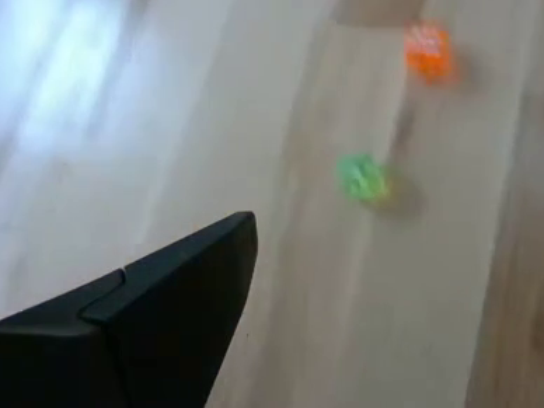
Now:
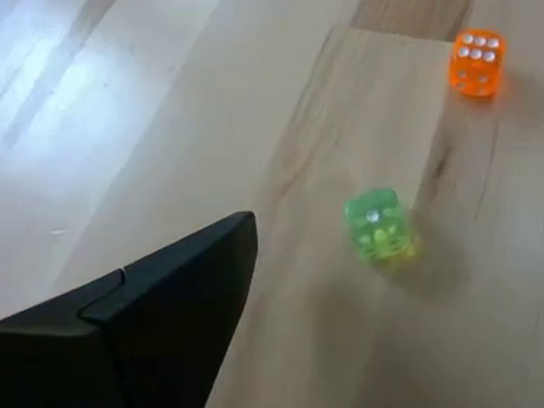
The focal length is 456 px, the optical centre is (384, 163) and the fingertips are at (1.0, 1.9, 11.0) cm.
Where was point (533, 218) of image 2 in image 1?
[468, 166]
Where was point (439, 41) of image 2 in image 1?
[401, 29]
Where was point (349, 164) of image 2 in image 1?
[338, 136]
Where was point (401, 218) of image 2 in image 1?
[376, 172]
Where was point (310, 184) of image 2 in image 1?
[312, 154]
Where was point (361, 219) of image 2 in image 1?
[349, 175]
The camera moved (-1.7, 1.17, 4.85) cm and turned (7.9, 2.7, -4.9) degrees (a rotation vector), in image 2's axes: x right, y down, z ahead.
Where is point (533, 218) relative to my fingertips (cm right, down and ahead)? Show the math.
In image 1: (468, 166)
Lens distortion: small
Without the rotation = (468, 166) rotated by (-7.9, -2.7, 4.9) degrees = (444, 235)
Disparity in x = 444 - 533 = -89 px
Pixels from centre = 444 - 384 = 60 px
Depth = (focal length * move right - pixels from centre * move ahead) / disparity = (456 * (-1.7) - 60 * 4.85) / (-89) = (-775.2 - 291) / (-89) = -1066.2 / (-89) = 12.0 cm
Right of the camera = (x - centre x) * depth / focal length = (533 - 384) * 12.0 / 456 = 3.9 cm
Down from the camera = (y - centre y) * depth / focal length = (218 - 163) * 12.0 / 456 = 1.4 cm
From the fingertips = (right, down, depth) - fingertips = (3.9, 1.4, 12.0) - (1.0, 1.9, 11.0) = (2.9, -0.5, 1.0) cm
If I closed now, would that point be between the fingertips? maybe
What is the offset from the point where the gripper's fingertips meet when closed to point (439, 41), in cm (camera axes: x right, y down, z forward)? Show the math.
In image 1: (401, 29)
Lens distortion: small
Without the rotation = (401, 29) rotated by (-7.9, -2.7, 4.9) degrees = (388, 96)
Disparity in y = 96 - 41 = 55 px
Pixels from centre = 96 - 163 = -67 px
Depth = (focal length * move down - pixels from centre * move ahead) / disparity = (456 * 1.17 - (-67) * 4.85) / 55 = (533.52 - (-324.95)) / 55 = 858.47 / 55 = 15.6 cm
Right of the camera = (x - centre x) * depth / focal length = (439 - 384) * 15.6 / 456 = 1.9 cm
Down from the camera = (y - centre y) * depth / focal length = (41 - 163) * 15.6 / 456 = -4.2 cm
From the fingertips = (right, down, depth) - fingertips = (1.9, -4.2, 15.6) - (1.0, 1.9, 11.0) = (0.9, -6.1, 4.6) cm
If I closed now, would that point be between the fingertips? no
